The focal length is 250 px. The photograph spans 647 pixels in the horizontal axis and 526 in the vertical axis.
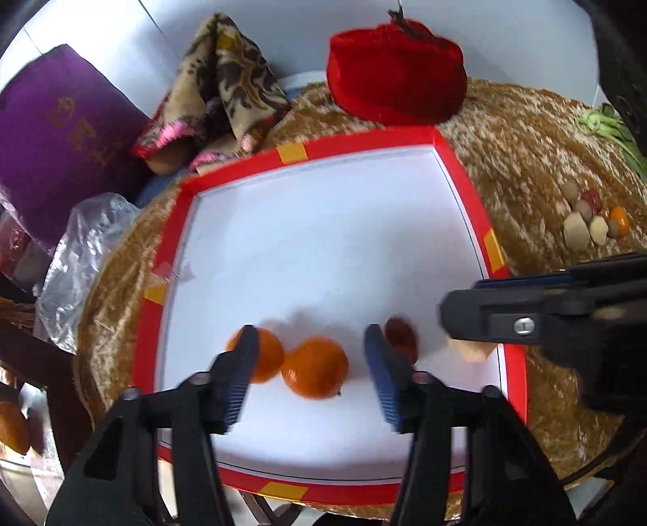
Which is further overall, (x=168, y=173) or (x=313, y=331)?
(x=168, y=173)

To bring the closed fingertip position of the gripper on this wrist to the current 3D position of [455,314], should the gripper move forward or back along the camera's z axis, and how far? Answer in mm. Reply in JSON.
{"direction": "back", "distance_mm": 55}

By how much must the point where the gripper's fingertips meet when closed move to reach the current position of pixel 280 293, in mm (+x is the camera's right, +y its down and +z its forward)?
(-22, -15, 44)

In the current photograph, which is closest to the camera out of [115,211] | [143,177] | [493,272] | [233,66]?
[493,272]

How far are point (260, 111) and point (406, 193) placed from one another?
187 mm

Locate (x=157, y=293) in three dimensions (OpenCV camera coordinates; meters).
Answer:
(-0.132, 0.025, 0.185)

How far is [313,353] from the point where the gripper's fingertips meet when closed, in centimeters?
1.4

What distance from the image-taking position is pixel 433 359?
5.03 inches

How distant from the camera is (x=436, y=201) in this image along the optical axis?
0.573 ft

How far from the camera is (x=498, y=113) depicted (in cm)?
19.6

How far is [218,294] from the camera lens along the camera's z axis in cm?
18.9

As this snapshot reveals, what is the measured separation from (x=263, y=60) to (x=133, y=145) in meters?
0.233

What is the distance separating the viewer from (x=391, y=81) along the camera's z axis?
185mm

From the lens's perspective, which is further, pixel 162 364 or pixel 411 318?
pixel 162 364

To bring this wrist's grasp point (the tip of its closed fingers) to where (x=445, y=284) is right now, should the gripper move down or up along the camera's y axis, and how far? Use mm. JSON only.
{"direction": "up", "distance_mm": 22}

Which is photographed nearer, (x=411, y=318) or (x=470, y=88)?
(x=411, y=318)

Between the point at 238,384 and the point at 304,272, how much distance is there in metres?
0.107

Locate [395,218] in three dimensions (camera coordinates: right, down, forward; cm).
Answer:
(6.3, -3.5, 17.8)

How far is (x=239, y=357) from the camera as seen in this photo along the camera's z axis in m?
0.088

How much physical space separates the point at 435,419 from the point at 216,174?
26.1cm

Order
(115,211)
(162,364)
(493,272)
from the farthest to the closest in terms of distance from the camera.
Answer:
1. (115,211)
2. (162,364)
3. (493,272)

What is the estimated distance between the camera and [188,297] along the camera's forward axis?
7.71 inches

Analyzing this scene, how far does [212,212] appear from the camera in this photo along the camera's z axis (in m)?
0.234

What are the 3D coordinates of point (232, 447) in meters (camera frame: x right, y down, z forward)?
(-0.055, 0.127, 0.133)

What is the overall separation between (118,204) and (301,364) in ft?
0.976

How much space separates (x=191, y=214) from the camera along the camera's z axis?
0.787 feet

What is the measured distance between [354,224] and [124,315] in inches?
9.39
